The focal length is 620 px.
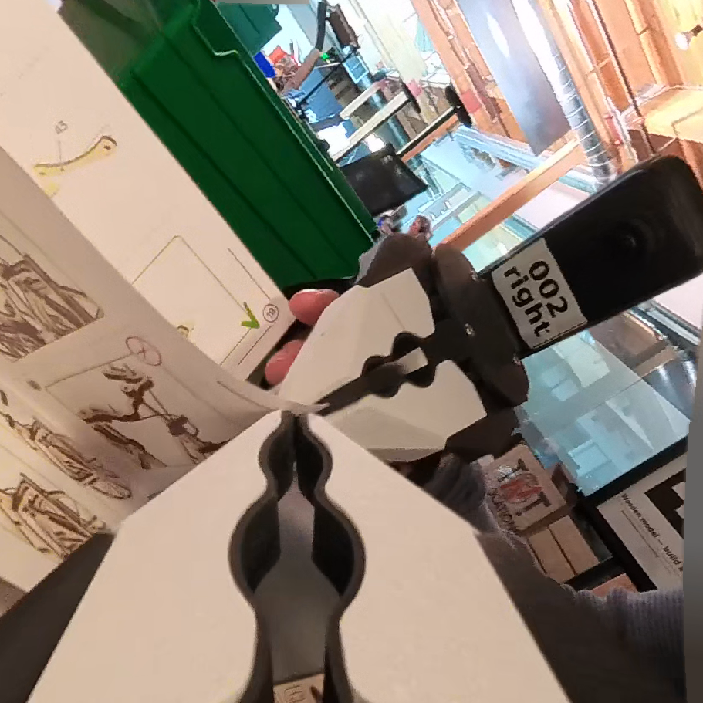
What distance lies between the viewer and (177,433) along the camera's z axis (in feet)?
0.509

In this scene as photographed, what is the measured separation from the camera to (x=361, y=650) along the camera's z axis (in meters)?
0.071

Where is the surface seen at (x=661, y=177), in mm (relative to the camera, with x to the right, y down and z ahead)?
(103, -54, 236)

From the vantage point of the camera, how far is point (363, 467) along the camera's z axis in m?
0.111

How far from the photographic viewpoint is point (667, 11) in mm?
5721

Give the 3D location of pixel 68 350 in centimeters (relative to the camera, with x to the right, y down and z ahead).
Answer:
(-6.8, 0.1, 14.6)

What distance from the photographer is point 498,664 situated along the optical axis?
0.071 m

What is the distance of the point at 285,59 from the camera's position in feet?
15.875

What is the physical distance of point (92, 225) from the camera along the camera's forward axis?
0.203 meters

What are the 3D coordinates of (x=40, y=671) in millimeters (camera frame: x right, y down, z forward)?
(-37, 38, 65)

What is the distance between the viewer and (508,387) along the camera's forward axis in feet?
0.849

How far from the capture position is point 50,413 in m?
0.162
